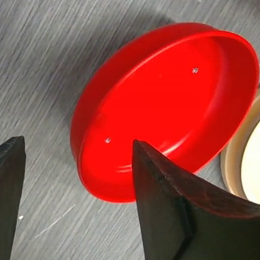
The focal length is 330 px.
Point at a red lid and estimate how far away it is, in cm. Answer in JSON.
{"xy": [171, 100], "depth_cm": 19.6}
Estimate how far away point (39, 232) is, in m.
0.226
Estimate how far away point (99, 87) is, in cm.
14.7
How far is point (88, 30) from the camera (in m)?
0.189
